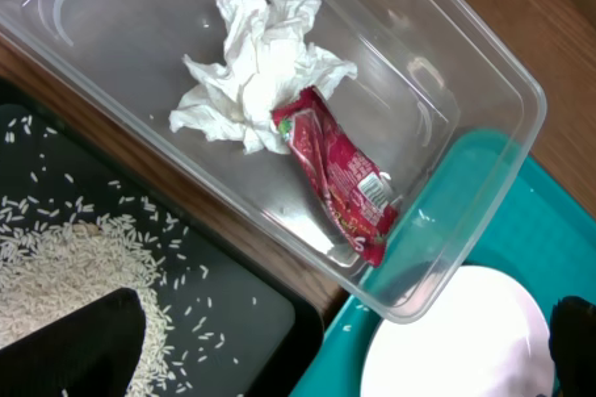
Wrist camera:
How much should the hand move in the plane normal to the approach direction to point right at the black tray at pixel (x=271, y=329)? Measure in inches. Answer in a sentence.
The sideways and vertical offset from the gripper's axis to the black tray at pixel (x=271, y=329) is 2.3 in left and 7.0 in down.
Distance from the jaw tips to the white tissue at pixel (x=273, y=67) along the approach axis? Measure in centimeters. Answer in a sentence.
Along the tool axis, the white tissue at pixel (x=273, y=67) sits beyond the tool tip by 20.3 cm.
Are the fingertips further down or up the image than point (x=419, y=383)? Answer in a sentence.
The fingertips are further up in the image.
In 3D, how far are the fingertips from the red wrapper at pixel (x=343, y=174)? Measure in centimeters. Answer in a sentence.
The red wrapper at pixel (x=343, y=174) lies roughly 21.6 cm from the fingertips.
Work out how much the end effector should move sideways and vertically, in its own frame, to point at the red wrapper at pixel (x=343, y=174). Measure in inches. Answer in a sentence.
The sideways and vertical offset from the gripper's axis to the red wrapper at pixel (x=343, y=174) is 0.2 in left and 2.8 in down.
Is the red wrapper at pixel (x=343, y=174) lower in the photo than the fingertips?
No.
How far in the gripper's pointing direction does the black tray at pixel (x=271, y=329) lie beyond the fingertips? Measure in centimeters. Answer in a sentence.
Depth-wise, along the approach, the black tray at pixel (x=271, y=329) lies in front of the fingers by 15.9 cm.
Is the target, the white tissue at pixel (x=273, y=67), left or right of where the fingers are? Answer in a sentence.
To center on the white tissue at pixel (x=273, y=67), the arm must translate left.
